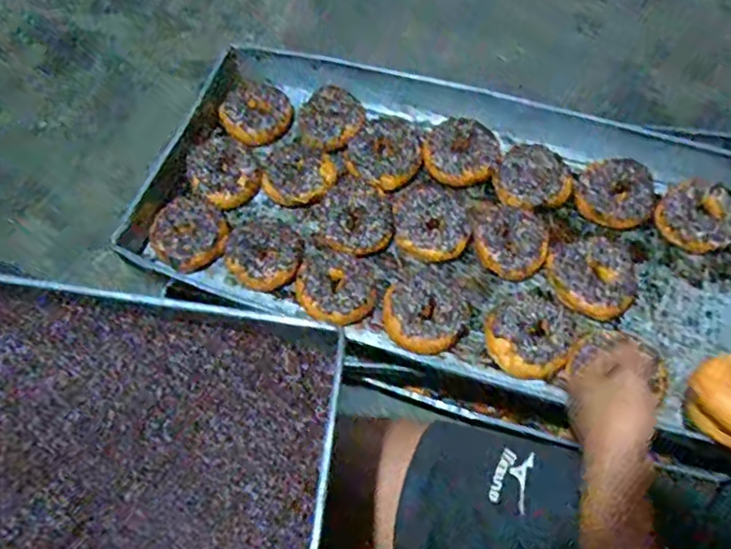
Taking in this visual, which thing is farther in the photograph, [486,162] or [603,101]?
[603,101]

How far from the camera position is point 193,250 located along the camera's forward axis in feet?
2.543

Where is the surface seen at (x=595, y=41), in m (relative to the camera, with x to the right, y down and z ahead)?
(0.327, -0.331, 0.885)

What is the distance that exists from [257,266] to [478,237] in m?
0.279

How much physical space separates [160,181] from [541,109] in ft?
1.724

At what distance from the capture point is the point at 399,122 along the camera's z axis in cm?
89.8

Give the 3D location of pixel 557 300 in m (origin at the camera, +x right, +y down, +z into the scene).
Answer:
(0.230, 0.031, 0.747)

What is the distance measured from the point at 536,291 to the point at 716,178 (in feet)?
0.974

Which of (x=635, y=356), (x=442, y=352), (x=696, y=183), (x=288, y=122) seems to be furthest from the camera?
(x=288, y=122)

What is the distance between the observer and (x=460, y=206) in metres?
0.812

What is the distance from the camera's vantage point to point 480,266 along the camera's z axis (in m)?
0.774

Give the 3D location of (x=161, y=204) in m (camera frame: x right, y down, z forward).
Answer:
(-0.263, -0.090, 0.803)

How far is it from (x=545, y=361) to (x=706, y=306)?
0.754ft

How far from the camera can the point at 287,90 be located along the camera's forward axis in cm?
90.5

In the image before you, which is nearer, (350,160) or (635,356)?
(635,356)

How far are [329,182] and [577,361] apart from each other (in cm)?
38.3

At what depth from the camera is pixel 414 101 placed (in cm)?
90.5

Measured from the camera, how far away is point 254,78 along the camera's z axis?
2.960 feet

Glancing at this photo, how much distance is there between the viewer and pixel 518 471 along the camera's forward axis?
49.1 centimetres

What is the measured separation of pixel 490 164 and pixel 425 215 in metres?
0.118

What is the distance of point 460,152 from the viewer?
0.843 m

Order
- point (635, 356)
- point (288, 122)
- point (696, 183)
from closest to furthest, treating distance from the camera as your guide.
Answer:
point (635, 356), point (696, 183), point (288, 122)
